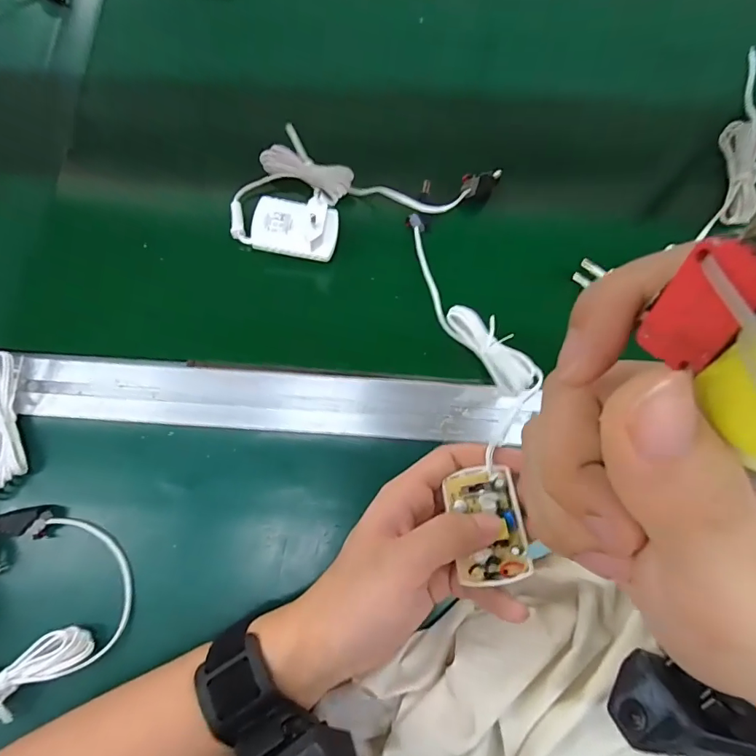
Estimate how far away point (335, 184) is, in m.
0.321
